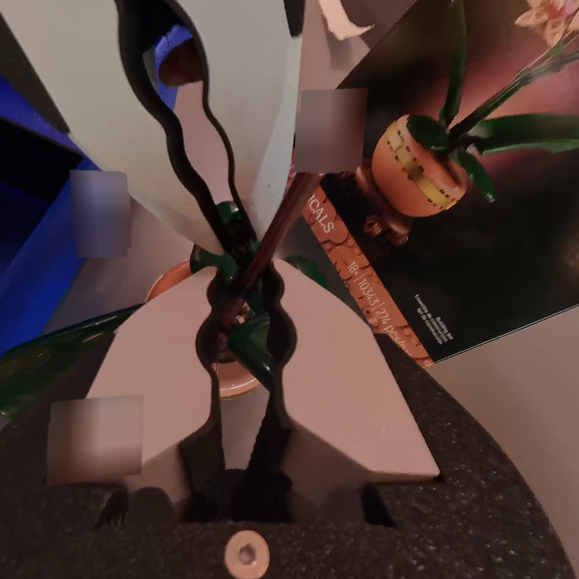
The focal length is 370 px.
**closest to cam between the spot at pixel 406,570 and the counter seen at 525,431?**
The spot at pixel 406,570

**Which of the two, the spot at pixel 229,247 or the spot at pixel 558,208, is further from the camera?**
The spot at pixel 558,208

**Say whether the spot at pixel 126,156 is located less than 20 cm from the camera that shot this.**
Yes

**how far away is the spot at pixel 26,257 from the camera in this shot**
14.4 cm

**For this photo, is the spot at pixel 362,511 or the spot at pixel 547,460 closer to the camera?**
The spot at pixel 362,511

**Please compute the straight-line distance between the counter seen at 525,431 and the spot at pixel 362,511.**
33.1 cm

